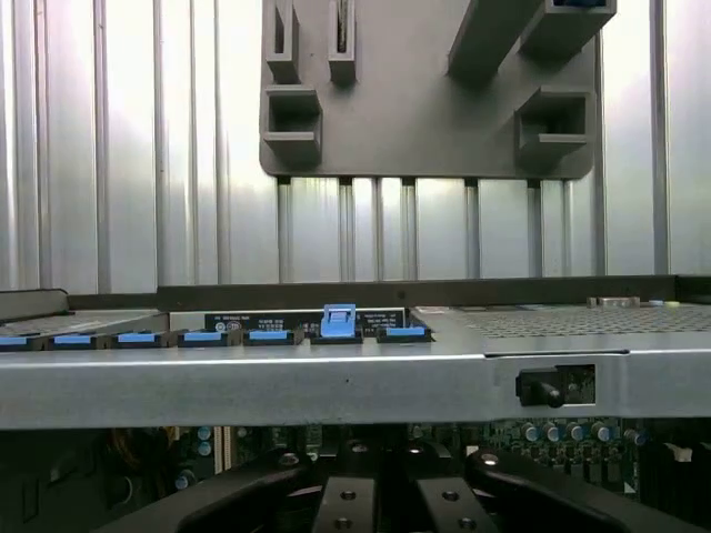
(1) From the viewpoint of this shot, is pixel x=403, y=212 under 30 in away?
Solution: yes
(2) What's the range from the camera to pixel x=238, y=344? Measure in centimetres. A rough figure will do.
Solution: 13 cm
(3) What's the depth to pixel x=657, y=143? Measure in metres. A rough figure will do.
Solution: 0.27 m
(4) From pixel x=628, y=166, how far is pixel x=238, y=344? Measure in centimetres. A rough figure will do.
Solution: 27 cm
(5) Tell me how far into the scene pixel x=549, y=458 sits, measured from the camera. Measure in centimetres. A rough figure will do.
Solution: 25 cm
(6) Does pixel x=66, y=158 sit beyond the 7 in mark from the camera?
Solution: yes
